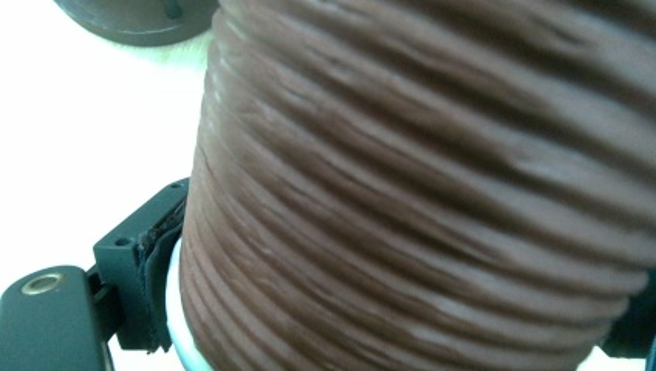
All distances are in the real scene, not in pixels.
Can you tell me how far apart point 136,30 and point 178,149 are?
62 millimetres

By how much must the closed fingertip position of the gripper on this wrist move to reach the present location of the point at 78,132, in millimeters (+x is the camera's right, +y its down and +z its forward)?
(-132, -34, 49)

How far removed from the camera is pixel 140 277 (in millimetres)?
65

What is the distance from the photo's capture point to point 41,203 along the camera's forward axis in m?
0.156

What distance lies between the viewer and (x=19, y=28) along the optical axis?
0.169m

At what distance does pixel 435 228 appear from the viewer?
45 millimetres

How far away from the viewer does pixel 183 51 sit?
17.5cm

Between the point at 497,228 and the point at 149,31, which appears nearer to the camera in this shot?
the point at 497,228

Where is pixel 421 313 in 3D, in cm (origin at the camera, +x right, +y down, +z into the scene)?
(1.3, 1.8, 4.6)

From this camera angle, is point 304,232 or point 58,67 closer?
point 304,232

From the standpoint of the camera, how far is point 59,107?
0.164 meters

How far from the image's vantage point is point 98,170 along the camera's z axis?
0.527 feet

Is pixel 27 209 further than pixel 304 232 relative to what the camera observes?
Yes

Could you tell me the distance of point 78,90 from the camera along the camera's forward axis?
166mm

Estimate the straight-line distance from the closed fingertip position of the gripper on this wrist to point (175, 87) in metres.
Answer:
0.120

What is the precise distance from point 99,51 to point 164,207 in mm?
143

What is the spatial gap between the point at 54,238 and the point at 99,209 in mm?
23

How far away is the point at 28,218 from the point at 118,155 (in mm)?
48

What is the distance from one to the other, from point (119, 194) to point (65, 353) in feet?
0.430

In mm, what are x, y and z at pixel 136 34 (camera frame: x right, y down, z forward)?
(-94, -75, 165)

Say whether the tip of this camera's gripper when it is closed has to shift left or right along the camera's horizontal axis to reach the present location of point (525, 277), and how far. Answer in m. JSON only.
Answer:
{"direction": "right", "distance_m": 0.018}

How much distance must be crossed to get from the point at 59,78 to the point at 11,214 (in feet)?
0.227

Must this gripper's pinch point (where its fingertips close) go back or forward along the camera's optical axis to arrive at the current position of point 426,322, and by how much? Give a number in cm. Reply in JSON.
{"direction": "back", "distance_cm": 6.7}

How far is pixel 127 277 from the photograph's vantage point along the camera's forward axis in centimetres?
6.5

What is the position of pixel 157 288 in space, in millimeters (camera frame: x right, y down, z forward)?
(-35, 21, 68)
